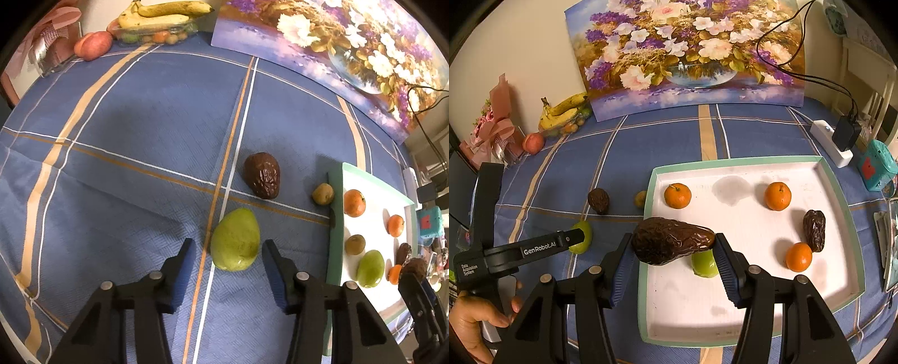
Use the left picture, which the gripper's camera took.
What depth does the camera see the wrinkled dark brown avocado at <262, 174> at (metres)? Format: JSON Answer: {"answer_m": 0.148}
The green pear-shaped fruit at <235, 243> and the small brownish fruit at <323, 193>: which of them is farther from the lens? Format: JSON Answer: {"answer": "small brownish fruit"}
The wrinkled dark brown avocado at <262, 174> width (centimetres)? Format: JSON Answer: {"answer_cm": 3.5}
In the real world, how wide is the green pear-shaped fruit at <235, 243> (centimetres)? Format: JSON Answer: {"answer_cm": 3.8}
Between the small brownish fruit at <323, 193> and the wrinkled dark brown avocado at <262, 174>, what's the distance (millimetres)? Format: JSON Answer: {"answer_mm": 77}
